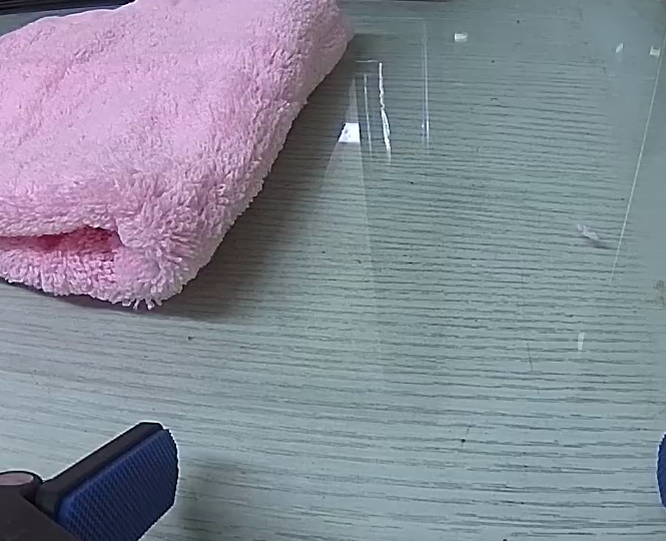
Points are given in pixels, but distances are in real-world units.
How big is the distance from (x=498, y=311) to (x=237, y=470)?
0.264 ft

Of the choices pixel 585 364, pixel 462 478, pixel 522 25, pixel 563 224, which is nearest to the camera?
pixel 462 478

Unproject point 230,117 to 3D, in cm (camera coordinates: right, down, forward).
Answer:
(-3.0, -4.4, 21.4)

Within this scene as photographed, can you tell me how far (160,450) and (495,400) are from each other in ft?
0.278

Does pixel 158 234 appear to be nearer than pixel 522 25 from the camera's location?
Yes

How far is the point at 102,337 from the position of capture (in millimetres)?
199

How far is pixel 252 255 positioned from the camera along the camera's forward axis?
0.724ft

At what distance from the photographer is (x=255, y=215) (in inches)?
9.29

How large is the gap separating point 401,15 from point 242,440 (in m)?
0.256

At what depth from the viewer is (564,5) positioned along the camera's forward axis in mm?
360

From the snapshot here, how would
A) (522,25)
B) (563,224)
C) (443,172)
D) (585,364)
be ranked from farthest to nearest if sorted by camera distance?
(522,25), (443,172), (563,224), (585,364)

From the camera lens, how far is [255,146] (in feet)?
0.701

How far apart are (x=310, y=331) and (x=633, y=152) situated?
138 millimetres

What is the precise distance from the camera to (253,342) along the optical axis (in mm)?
194

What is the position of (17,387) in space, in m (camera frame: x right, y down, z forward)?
(-0.085, 0.031, 0.187)

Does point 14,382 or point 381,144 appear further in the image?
point 381,144

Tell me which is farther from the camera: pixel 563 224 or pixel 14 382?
pixel 563 224

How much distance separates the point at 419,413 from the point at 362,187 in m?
0.095

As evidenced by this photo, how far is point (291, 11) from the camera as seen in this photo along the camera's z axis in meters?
0.258

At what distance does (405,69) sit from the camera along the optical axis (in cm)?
30.9

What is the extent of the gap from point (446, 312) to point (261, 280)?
0.053 metres

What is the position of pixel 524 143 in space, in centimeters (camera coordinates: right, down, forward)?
(6.8, -4.5, 25.8)

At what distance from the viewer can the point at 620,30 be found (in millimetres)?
333
